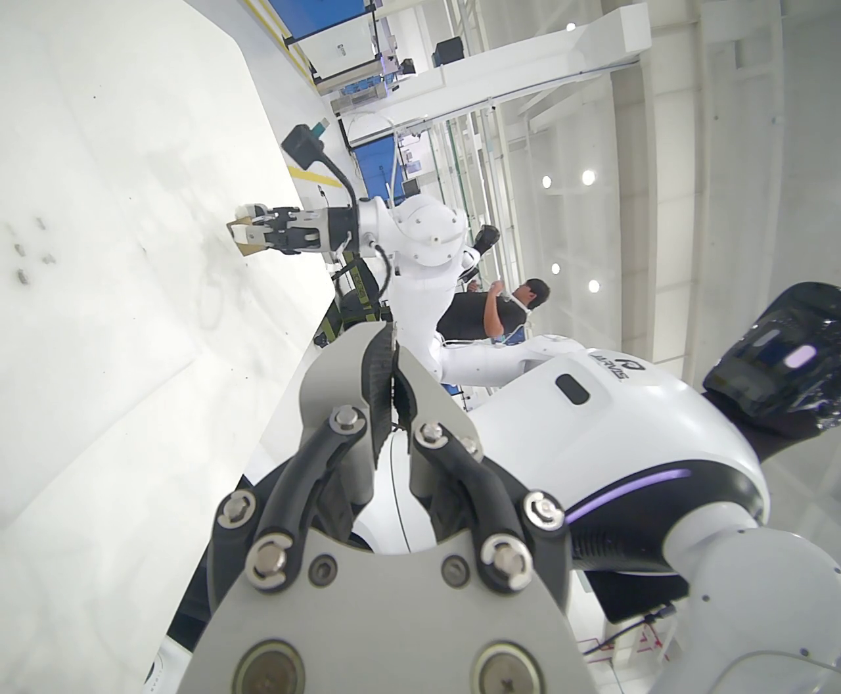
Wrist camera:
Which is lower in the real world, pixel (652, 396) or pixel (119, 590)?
pixel (119, 590)
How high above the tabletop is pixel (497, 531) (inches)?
around 9.7 inches
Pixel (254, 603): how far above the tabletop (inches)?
around 7.9 inches
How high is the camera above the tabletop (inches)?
around 9.6 inches
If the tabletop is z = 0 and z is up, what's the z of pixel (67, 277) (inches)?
around 0.0 inches
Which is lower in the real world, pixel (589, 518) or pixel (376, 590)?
pixel (376, 590)
